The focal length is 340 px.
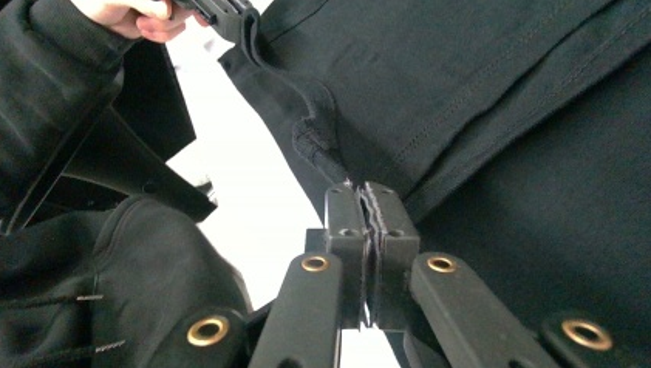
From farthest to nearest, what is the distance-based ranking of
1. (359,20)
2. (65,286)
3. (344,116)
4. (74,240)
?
(74,240) → (65,286) → (359,20) → (344,116)

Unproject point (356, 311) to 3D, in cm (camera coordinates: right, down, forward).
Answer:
(0.8, 3.2, 8.4)

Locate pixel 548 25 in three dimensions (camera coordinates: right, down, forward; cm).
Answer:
(9.9, -7.1, 14.9)

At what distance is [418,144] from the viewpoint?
167mm

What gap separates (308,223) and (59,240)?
1.112 feet

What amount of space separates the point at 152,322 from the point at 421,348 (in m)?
0.290

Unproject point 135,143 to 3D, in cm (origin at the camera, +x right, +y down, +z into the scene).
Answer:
(-25.8, -5.6, 45.3)

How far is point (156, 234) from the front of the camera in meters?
0.354

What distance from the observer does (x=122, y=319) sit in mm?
302

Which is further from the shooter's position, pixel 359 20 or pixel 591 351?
pixel 359 20

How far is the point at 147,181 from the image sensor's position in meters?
0.480

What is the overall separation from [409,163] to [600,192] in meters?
0.079

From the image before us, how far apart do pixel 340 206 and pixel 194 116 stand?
0.275 metres

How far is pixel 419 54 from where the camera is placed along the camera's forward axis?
0.194m

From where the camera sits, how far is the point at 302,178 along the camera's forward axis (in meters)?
0.203

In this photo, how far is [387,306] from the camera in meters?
0.083

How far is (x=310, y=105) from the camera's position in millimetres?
212

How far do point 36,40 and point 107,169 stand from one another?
180 mm

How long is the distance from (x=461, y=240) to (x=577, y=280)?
0.137 feet

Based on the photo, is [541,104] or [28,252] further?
[28,252]

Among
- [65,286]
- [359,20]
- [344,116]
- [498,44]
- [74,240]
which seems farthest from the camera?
[74,240]

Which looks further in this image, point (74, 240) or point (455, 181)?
point (74, 240)

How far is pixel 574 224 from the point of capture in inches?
4.02
